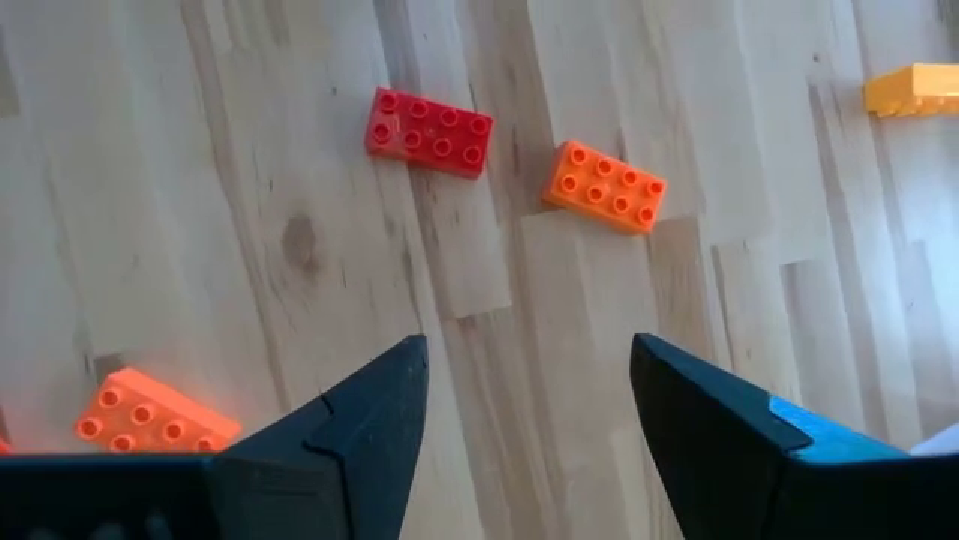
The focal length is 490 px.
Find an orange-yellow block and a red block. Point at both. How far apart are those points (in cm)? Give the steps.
Orange-yellow block: pixel (597, 186), depth ≈ 26.7 cm
Red block: pixel (427, 134), depth ≈ 25.6 cm
Offset across the image ≈ 9.5 cm
Depth offset = 26.7 - 25.6 = 1.1 cm
Distance = √(offset across the image² + depth offset²) = √(9.5² + 1.1²) = 9.6 cm
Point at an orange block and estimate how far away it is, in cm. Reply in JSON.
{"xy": [141, 417], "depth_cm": 22.9}
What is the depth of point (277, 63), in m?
0.259
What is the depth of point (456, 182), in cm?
27.6
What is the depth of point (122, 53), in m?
0.246
